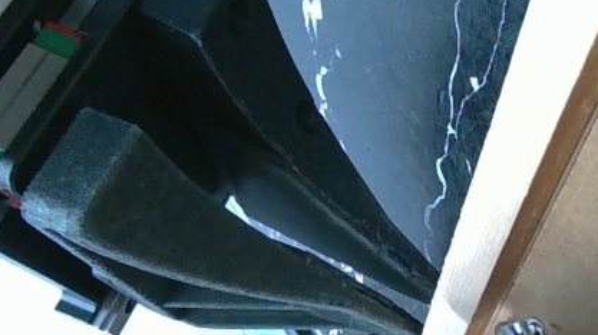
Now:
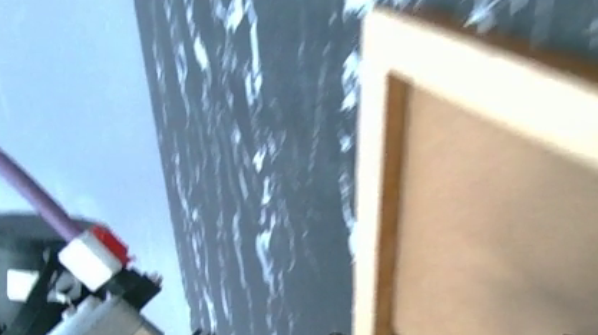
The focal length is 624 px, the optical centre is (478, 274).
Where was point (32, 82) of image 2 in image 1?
out of view
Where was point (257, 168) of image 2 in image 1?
out of view
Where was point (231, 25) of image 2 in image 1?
out of view
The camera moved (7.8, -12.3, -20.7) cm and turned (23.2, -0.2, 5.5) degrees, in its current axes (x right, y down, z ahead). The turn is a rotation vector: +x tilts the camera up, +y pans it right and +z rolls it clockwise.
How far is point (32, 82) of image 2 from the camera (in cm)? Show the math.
Same point in image 1: out of view, so can't triangulate
Estimated depth ≈ 51.6 cm
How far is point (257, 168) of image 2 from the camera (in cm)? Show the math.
Same point in image 1: out of view, so can't triangulate
Estimated depth ≈ 35.5 cm
